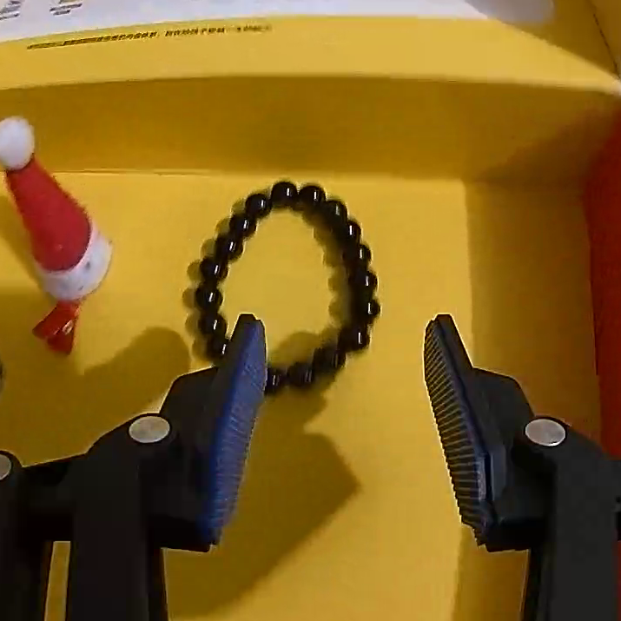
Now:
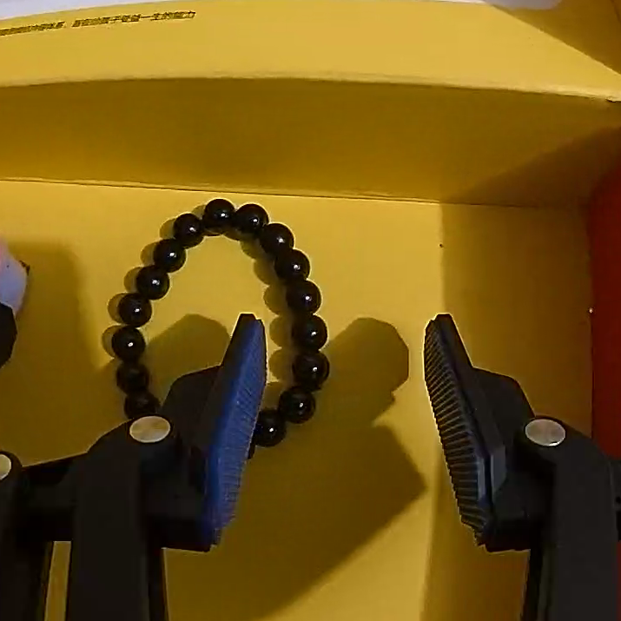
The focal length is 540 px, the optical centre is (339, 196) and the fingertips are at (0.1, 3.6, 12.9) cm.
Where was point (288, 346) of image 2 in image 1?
[345, 297]
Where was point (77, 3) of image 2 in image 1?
[166, 18]
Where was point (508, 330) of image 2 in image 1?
[524, 291]
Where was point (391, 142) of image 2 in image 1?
[427, 128]
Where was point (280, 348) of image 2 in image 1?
[339, 299]
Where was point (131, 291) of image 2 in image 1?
[209, 256]
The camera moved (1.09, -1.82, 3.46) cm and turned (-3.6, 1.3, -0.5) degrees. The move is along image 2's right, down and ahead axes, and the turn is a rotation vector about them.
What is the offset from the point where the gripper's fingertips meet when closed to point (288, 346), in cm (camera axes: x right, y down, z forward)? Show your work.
In image 1: (345, 297)
Lens distortion: small
Without the rotation = (345, 297) rotated by (3.6, -1.3, 0.5) degrees = (332, 262)
Shift in y = 262 − 346 = -84 px
Pixels from centre = 262 − 196 = 66 px
Depth = (focal length × move down − pixels from centre × move ahead) ÷ shift = (540 × (-1.82) − 66 × 3.46) ÷ (-84) = (-982.8 − 228.36) ÷ (-84) = -1211.16 ÷ (-84) = 14.4 cm
Right of the camera = (x − centre x) × depth ÷ focal length = (288 − 339) × 14.4 ÷ 540 = -1.4 cm
Down from the camera = (y − centre y) × depth ÷ focal length = (346 − 196) × 14.4 ÷ 540 = 4.0 cm
Offset = (right, down, depth) − fingertips = (-1.4, 4.0, 14.4) − (0.1, 3.6, 12.9) = (-1.5, 0.4, 1.5) cm
Is that point where the fingertips would close? maybe
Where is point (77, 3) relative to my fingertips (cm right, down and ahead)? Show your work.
In image 1: (166, 18)
Lens distortion: too large to triangulate
Depth ≈ 13.6 cm
Right of the camera ≈ -7.6 cm
Down from the camera ≈ -5.6 cm
Offset = (right, down, depth) − fingertips = (-7.6, -5.6, 13.6) − (0.1, 3.6, 12.9) = (-7.7, -9.2, 0.7) cm
Is that point where the fingertips would close? no
